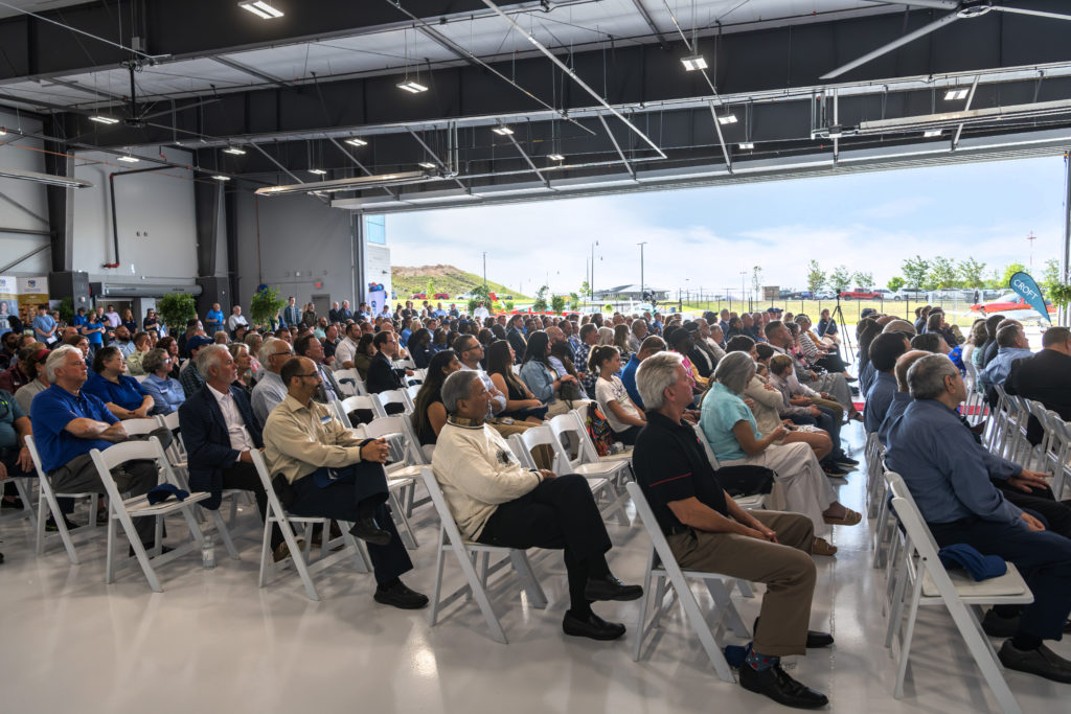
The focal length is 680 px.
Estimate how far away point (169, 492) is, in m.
3.760
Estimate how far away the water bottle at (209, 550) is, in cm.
393.6
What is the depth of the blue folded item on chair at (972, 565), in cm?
241.8
